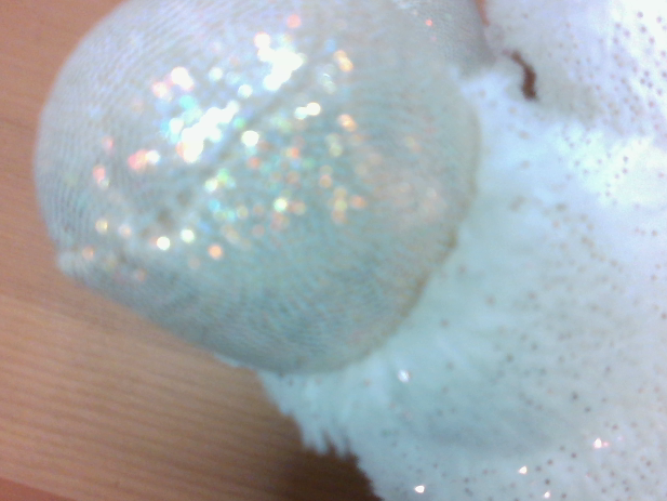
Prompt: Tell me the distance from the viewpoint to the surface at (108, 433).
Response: 17.9 centimetres

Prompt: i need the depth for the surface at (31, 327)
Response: 18.0 centimetres

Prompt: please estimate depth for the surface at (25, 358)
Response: 18.0 centimetres

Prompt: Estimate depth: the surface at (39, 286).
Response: 18.1 centimetres

